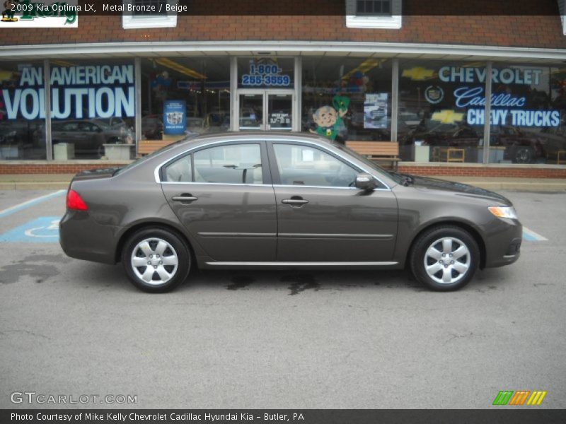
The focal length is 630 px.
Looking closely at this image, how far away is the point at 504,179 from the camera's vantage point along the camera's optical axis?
15.0 m

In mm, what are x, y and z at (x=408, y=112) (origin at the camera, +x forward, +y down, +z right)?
(15500, -2474, 3104)

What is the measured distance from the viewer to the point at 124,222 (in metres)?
6.11

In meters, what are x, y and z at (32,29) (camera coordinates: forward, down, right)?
(14.99, -4.37, -5.98)

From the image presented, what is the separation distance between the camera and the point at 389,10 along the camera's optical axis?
49.5 ft

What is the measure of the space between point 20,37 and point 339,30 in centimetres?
755

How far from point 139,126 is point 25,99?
9.79 feet

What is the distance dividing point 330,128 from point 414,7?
3510 mm

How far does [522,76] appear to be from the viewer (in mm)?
15414

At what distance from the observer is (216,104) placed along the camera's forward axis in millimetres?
15594

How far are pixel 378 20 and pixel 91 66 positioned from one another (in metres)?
7.12

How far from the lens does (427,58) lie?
15.1 m

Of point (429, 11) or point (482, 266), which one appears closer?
point (482, 266)

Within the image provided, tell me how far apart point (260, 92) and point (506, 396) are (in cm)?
1249

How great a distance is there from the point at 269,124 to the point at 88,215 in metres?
9.95

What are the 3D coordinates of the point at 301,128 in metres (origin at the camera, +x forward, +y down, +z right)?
(15.67, -2.08, 0.45)

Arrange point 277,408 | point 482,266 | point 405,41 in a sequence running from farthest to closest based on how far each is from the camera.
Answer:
point 405,41 > point 482,266 > point 277,408

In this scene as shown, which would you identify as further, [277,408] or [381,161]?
[381,161]

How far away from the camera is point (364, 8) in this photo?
49.3ft

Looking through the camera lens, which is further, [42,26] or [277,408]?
[42,26]

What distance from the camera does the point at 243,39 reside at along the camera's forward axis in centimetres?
1437

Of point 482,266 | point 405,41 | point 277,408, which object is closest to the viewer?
point 277,408

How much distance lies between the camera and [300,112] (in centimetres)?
1557
